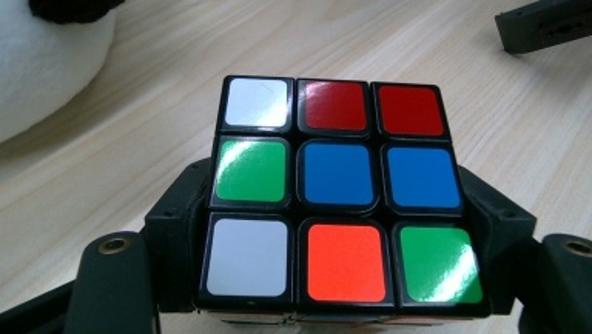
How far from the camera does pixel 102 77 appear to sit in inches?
6.02

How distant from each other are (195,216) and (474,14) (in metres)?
0.211

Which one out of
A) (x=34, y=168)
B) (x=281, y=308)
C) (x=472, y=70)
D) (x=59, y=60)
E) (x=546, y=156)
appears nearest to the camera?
(x=281, y=308)

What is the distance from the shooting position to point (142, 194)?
12.8 centimetres

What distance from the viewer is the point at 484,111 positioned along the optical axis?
165mm

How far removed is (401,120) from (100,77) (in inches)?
5.54

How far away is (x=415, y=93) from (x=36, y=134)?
14.7 centimetres

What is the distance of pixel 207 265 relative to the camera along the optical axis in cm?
6.2

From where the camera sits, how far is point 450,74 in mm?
175

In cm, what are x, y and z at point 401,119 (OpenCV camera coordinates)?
(2.5, -1.1, 7.8)

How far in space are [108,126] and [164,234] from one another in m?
0.097

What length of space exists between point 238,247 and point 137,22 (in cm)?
15.8

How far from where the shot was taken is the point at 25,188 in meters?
0.125

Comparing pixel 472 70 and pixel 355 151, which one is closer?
pixel 355 151

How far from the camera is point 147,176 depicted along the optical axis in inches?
5.18

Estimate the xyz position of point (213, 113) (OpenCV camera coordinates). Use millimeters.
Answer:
(-37, -24, 149)

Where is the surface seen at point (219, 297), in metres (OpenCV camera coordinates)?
(-0.014, 0.023, 0.059)

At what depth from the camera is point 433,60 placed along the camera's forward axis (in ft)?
0.587

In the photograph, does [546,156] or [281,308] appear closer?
[281,308]

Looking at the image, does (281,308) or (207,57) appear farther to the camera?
(207,57)

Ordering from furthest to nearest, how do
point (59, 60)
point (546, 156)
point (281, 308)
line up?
point (546, 156), point (59, 60), point (281, 308)

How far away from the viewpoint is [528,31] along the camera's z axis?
0.559 feet

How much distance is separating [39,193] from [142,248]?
92 mm
